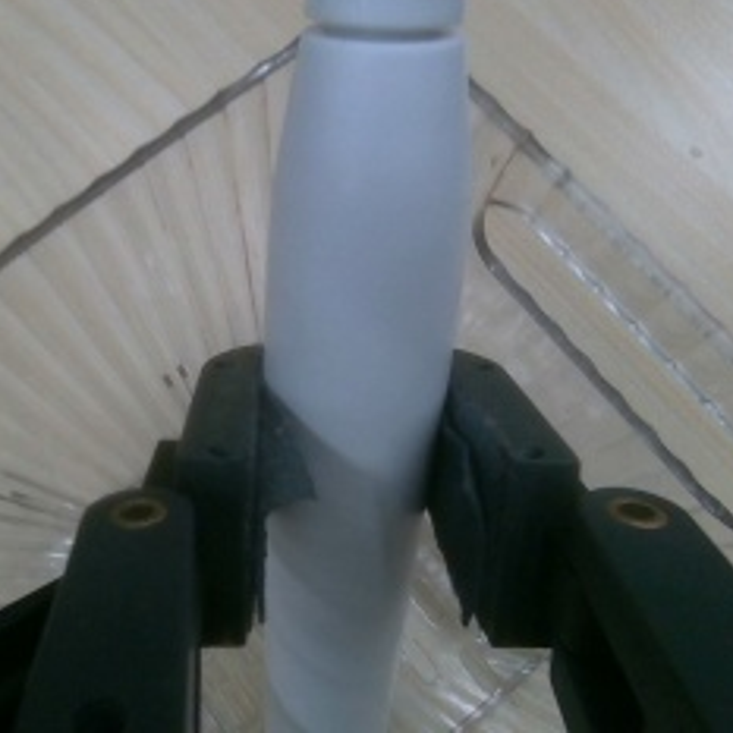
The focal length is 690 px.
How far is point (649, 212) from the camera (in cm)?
20.9
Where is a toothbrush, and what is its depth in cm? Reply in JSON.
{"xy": [369, 221], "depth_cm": 7.5}
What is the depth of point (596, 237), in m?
0.206
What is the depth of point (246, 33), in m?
0.228
